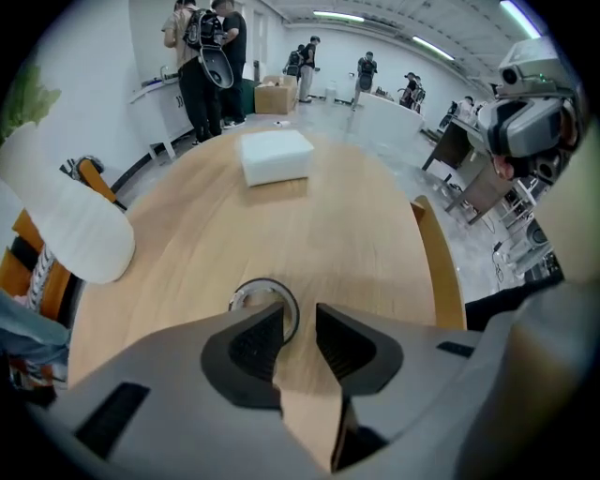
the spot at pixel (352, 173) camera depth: 24 cm.
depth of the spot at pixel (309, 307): 12 cm.
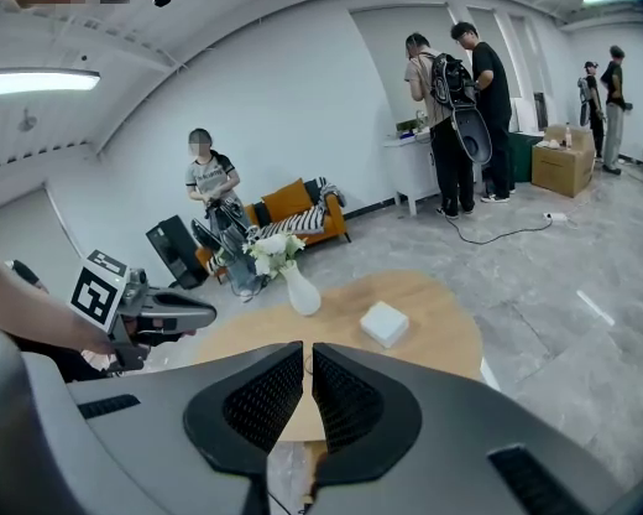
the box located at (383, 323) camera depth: 46 cm.
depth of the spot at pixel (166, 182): 198 cm.
